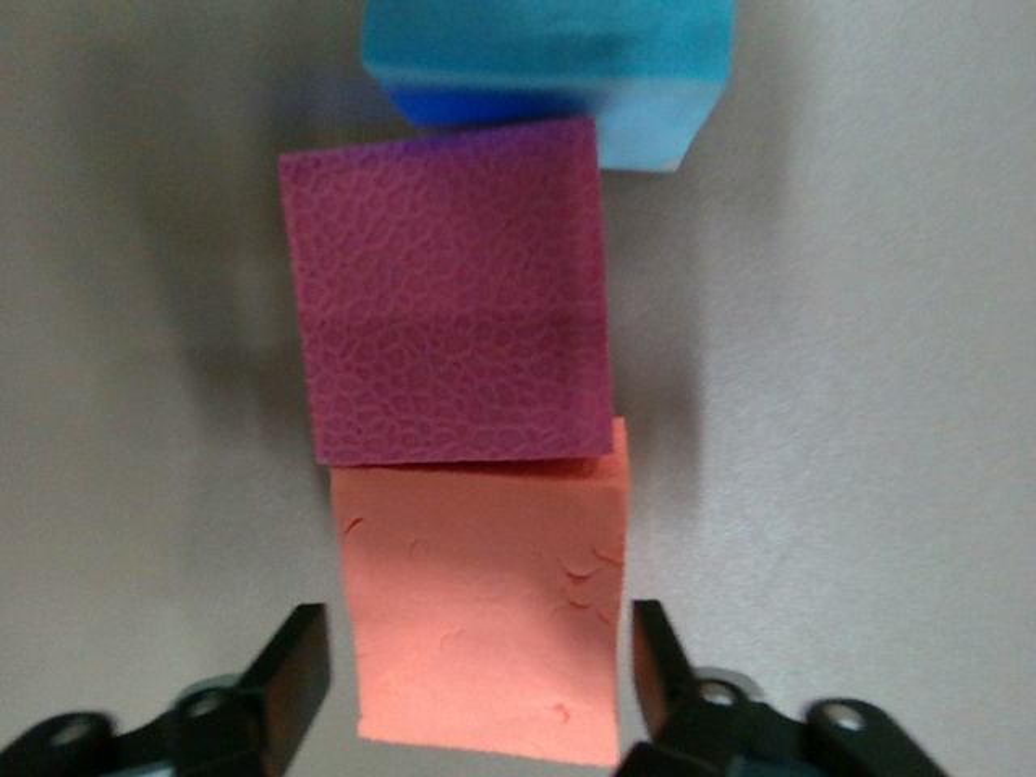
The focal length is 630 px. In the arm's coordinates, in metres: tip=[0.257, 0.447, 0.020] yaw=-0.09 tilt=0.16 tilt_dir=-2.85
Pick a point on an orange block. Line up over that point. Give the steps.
Orange block: pixel (481, 622)
Going straight down, the gripper lands at: (480, 619)
Error right in the picture ≈ 0.007 m
Error up in the picture ≈ 0.017 m
Picture right, in the arm's axes = (cos(yaw), sin(yaw)) = (cos(-0.09), sin(-0.09)) = (0.996, -0.090)
Picture up, in the arm's axes = (-sin(yaw), cos(yaw)) = (0.090, 0.996)
Move = error right * picture right + error up * picture up = 0.007 * (0.996, -0.090) + 0.017 * (0.090, 0.996) = (0.009, 0.016) m
New position = tip + move = (0.257, 0.447) + (0.009, 0.016) = (0.266, 0.463) m
Length of the move = sqrt(0.009^2 + 0.016^2) = 0.018 m
Lined up before moving (within 0.02 m)? 0.018 < 0.02, so yes
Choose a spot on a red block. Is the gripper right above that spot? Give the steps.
Red block: pixel (442, 297)
Going straight down, the gripper lands at: (480, 619)
Error right in the picture ≈ 0.000 m
Error up in the picture ≈ 0.084 m
Picture right, in the arm's axes = (cos(yaw), sin(yaw)) = (cos(-0.09), sin(-0.09)) = (0.996, -0.090)
Picture up, in the arm's axes = (-sin(yaw), cos(yaw)) = (0.090, 0.996)
Move = error right * picture right + error up * picture up = 0.000 * (0.996, -0.090) + 0.084 * (0.090, 0.996) = (0.008, 0.084) m
New position = tip + move = (0.257, 0.447) + (0.008, 0.084) = (0.265, 0.531) m
Length of the move = sqrt(0.008^2 + 0.084^2) = 0.084 m
Lined up (within 0.02 m)? 0.084 >= 0.02, so no
